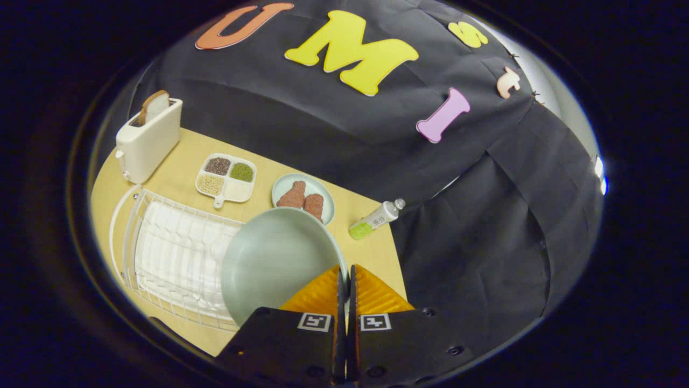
depth to pixel (x=473, y=259) (millimetres):
694
camera range to pixel (x=269, y=91) (millimetres):
400
nearest pick (pixel (x=469, y=167), pixel (x=390, y=83)):
pixel (x=390, y=83)
pixel (x=353, y=68) camera depth (millimetres):
389
pixel (x=343, y=212) range from camera (millimetres):
626
measured depth of pixel (x=450, y=231) (millimetres):
836
